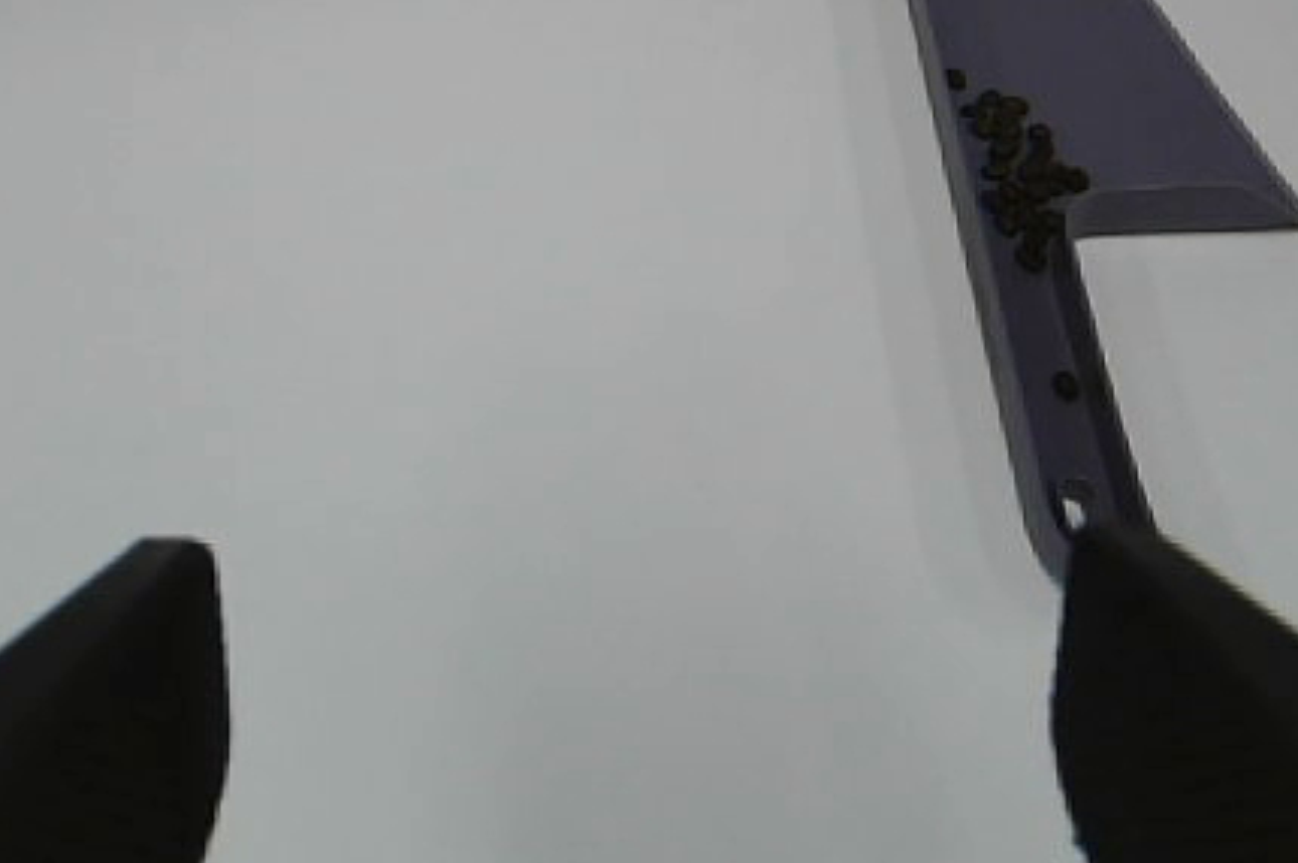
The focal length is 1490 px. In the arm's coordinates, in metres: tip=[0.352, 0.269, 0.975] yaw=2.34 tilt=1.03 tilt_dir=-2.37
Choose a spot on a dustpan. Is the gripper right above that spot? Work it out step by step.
Dustpan: at (1097, 101)
Spot straight below the gripper: below the picture
Gap right in the picture ~ 0.159 m
Gap up in the picture ~ 0.295 m
Picture right, in the arm's axes = (cos(yaw), sin(yaw)) = (cos(2.34), sin(2.34)) = (-0.696, 0.718)
Picture up, in the arm's axes = (-sin(yaw), cos(yaw)) = (-0.718, -0.696)
Move = gap right * picture right + gap up * picture up = 0.159 * (-0.696, 0.718) + 0.295 * (-0.718, -0.696) = (-0.322, -0.091) m
New position = tip + move = (0.352, 0.269) + (-0.322, -0.091) = (0.030, 0.178) m
Length of the move = sqrt((-0.322)**2 + (-0.091)**2) = 0.335 m
Lined up (within 0.02 m)? 0.335 >= 0.02, so no
